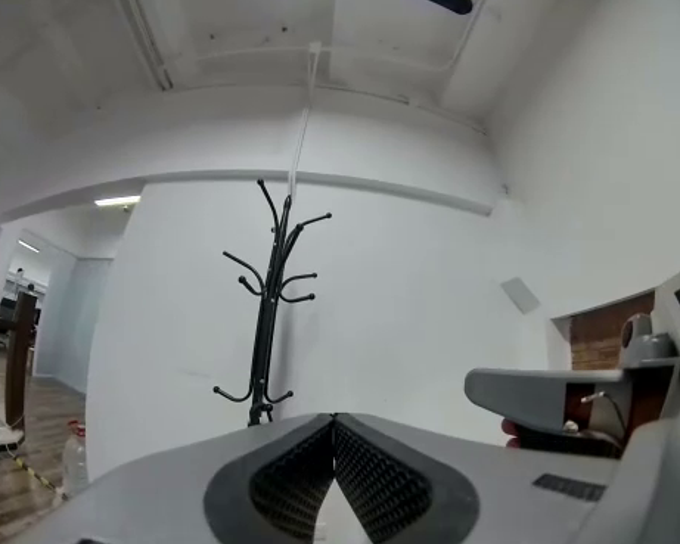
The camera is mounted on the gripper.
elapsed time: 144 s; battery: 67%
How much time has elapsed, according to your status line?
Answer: 144 s
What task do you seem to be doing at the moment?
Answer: Unclear; no task is evident.
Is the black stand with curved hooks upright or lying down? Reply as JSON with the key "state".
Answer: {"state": "upright"}
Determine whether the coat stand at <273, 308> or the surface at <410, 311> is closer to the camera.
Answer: The coat stand at <273, 308>.
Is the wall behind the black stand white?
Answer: Yes, it's white.
